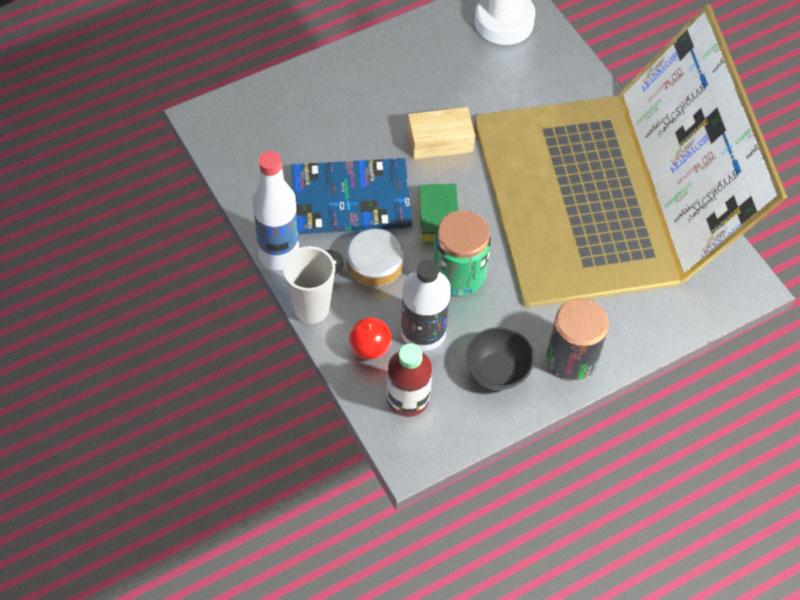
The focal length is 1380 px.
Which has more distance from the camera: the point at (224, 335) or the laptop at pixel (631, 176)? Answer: the point at (224, 335)
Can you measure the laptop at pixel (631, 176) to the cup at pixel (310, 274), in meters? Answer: around 0.53 m
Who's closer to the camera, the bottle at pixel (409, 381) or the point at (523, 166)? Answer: the bottle at pixel (409, 381)
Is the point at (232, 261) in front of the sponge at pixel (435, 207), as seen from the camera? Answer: no
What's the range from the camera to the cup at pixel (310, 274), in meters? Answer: around 1.98 m
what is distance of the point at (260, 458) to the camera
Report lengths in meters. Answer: around 2.91 m
